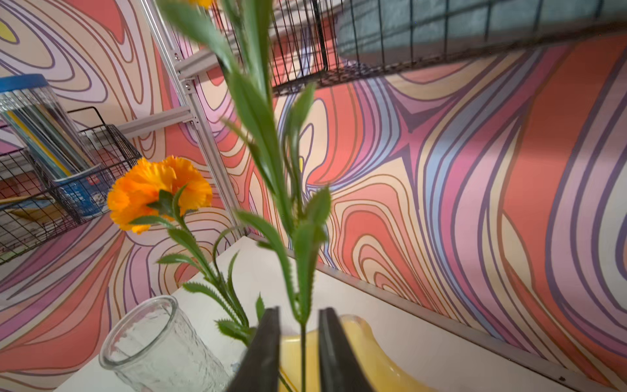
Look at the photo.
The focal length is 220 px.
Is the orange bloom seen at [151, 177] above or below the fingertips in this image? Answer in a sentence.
The orange bloom seen at [151, 177] appears above the fingertips in the image.
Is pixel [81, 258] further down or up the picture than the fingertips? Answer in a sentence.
Pixel [81, 258] is further up in the picture.
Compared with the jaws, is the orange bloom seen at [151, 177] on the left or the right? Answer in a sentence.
Horizontally, the orange bloom seen at [151, 177] is offset from the gripper to the left.
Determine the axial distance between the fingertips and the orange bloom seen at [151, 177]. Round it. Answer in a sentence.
The fingertips would draw level with the orange bloom seen at [151, 177] after a forward move of 9 cm.
